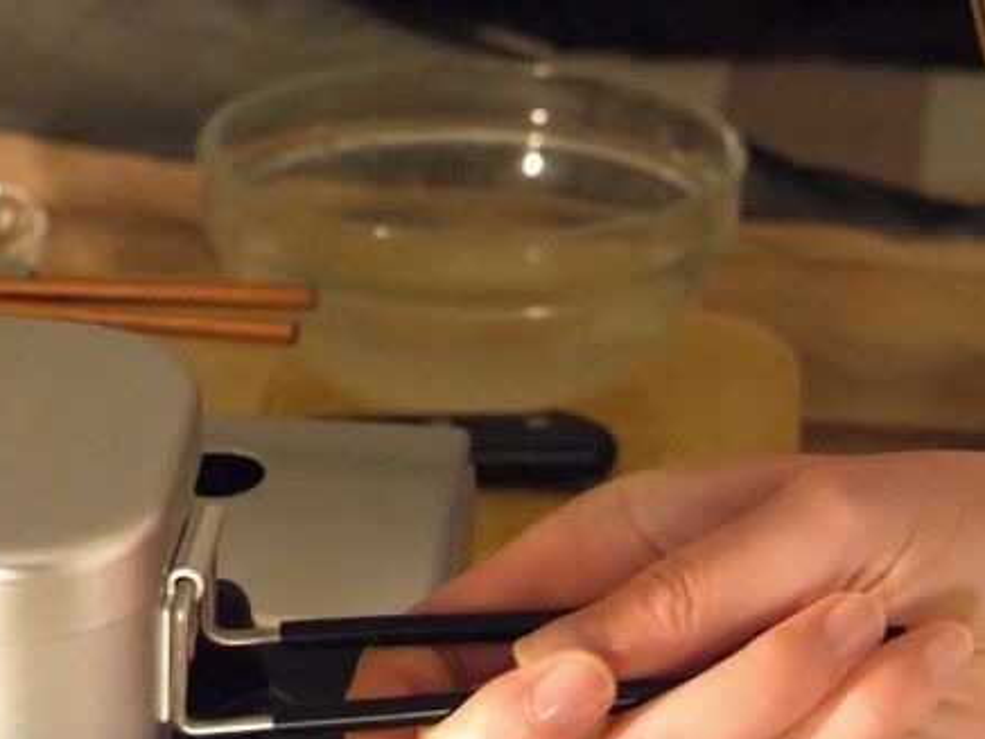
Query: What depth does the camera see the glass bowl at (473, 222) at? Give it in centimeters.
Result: 118.9 cm
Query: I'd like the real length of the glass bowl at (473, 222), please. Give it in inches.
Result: 5.7 in
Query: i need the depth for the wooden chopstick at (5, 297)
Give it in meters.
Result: 1.060 m
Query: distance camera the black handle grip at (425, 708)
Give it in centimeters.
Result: 72.1 cm
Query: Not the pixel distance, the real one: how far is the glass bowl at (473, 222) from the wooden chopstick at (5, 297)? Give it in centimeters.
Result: 18.6 cm
